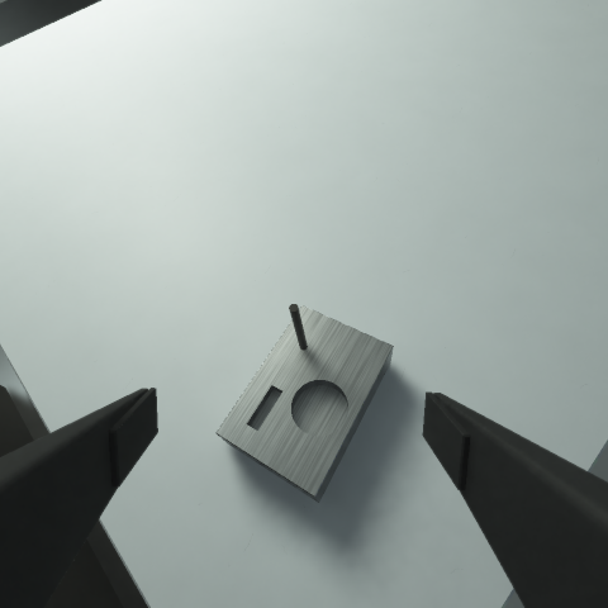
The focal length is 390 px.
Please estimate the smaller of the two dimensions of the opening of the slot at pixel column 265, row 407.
1.0 cm
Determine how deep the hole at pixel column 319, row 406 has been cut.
1.1 cm
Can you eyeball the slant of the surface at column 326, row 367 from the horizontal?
0°
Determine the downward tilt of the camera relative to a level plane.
57°
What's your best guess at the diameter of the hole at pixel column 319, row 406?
4.1 cm
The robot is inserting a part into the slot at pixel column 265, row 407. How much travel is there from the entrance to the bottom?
0.8 cm
